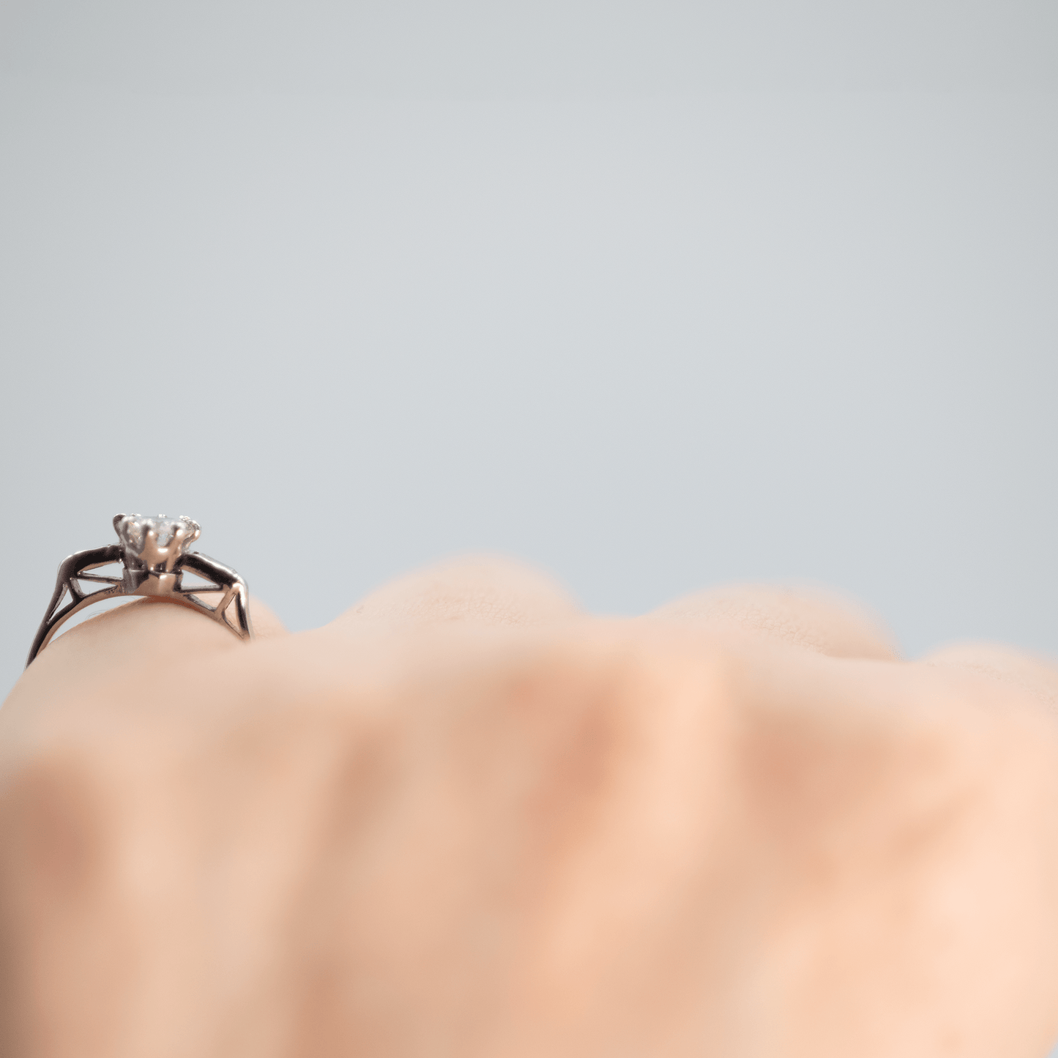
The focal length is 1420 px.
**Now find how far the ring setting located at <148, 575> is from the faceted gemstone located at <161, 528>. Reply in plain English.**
Measured point to point, the faceted gemstone located at <161, 528> and the ring setting located at <148, 575> are 0.4 centimeters apart.

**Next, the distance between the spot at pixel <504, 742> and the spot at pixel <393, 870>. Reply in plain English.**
Taking depth into account, the spot at pixel <504, 742> and the spot at pixel <393, 870> are 1.2 centimeters apart.

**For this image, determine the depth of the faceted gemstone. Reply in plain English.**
The faceted gemstone is at a depth of 11.1 centimeters.

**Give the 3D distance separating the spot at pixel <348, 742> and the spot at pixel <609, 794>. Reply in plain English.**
The spot at pixel <348, 742> and the spot at pixel <609, 794> sit about 1.9 centimeters from each other.

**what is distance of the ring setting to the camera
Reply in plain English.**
Relative to the camera, the ring setting sits at a depth of 11.3 centimeters.

